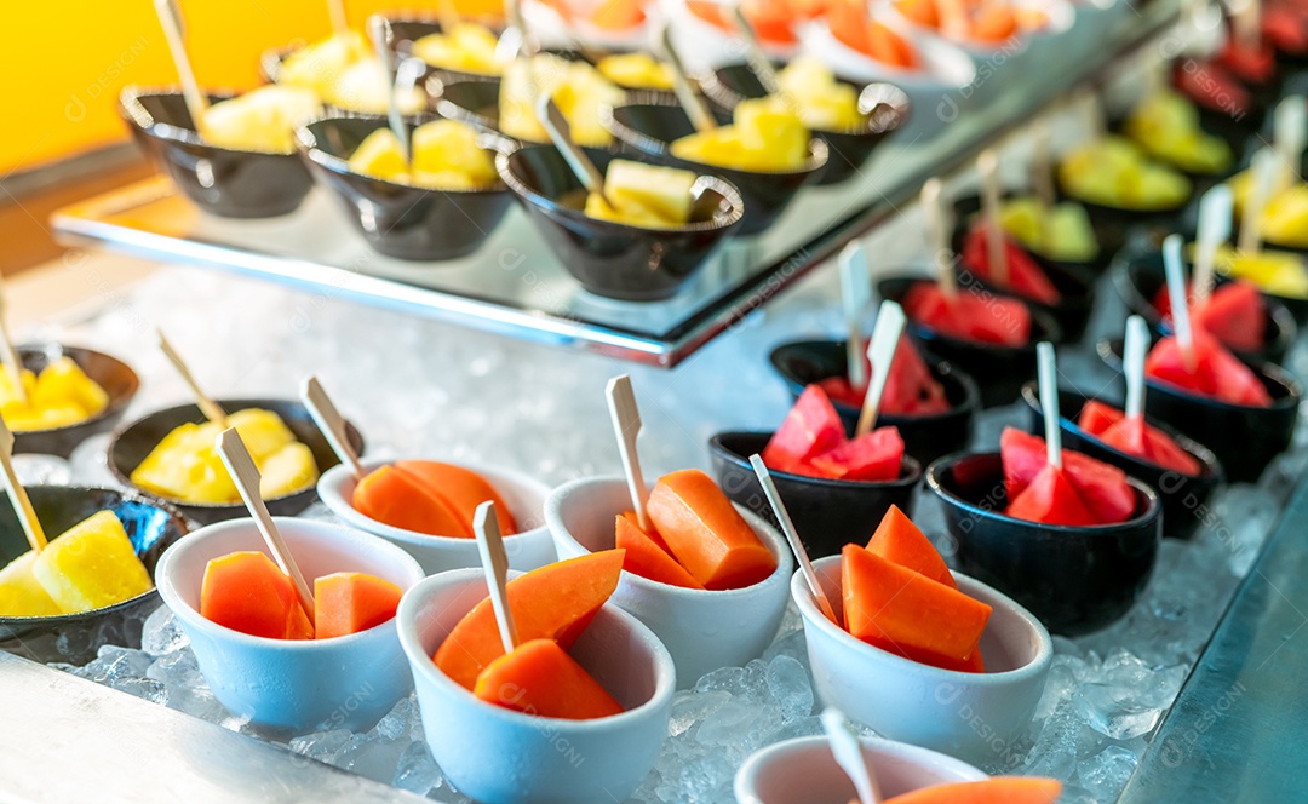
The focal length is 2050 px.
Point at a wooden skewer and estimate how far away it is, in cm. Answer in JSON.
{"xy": [260, 511], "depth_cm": 62.4}
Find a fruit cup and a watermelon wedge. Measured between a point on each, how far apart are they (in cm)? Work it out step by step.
Fruit cup: at (293, 665), depth: about 59.4 cm
Watermelon wedge: at (969, 315), depth: about 89.0 cm
Gap across the image: about 26.7 cm
Depth gap = 89.0 - 59.4 = 29.6 cm
Total distance = sqrt(gap across the image^2 + depth gap^2) = sqrt(26.7^2 + 29.6^2) = 39.9 cm
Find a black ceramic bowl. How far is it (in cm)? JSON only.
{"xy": [183, 414], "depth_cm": 76.3}
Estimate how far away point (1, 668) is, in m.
0.619
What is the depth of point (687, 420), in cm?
87.5
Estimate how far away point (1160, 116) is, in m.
1.195
